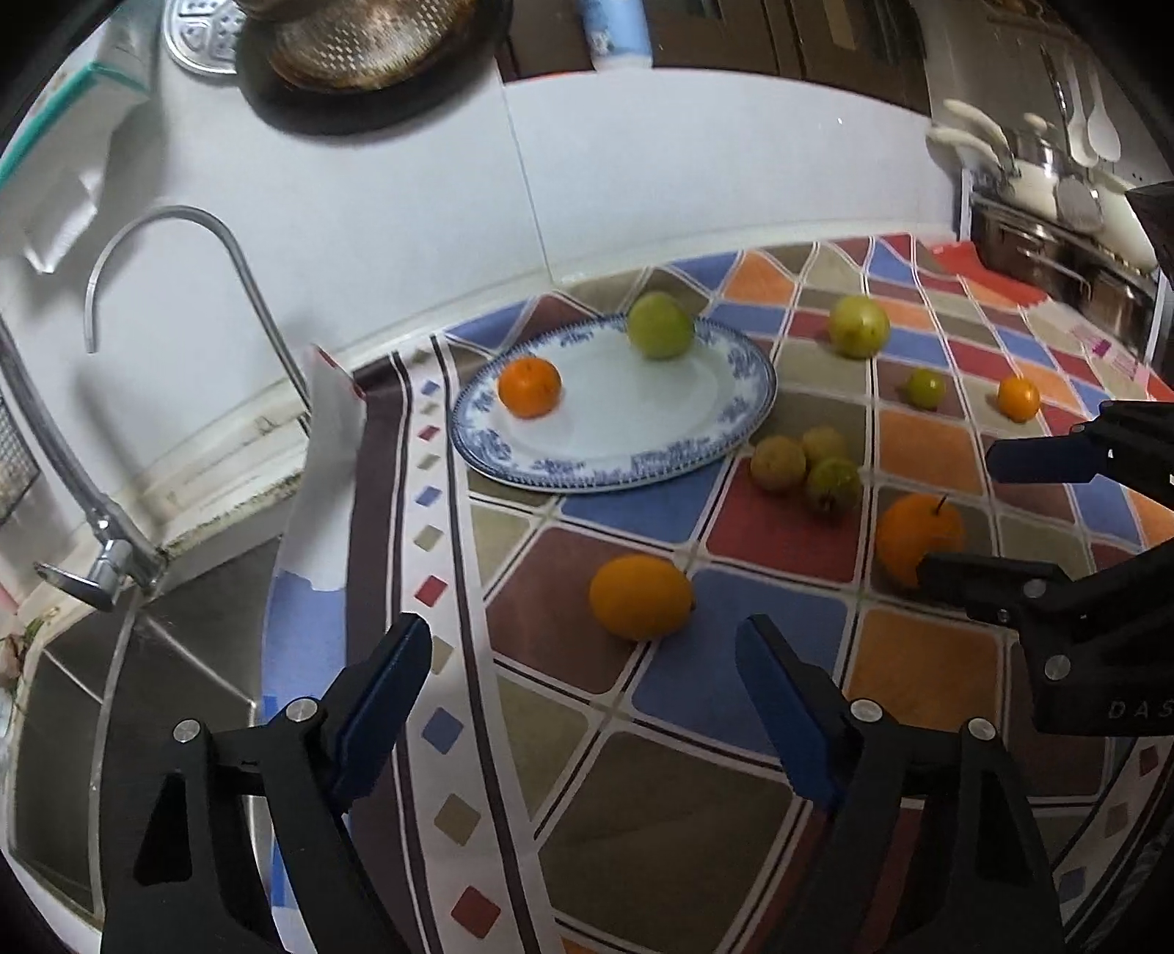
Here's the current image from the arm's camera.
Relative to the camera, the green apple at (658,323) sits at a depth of 30cm.
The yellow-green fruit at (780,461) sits 20cm from the camera.
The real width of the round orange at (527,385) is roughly 4cm.
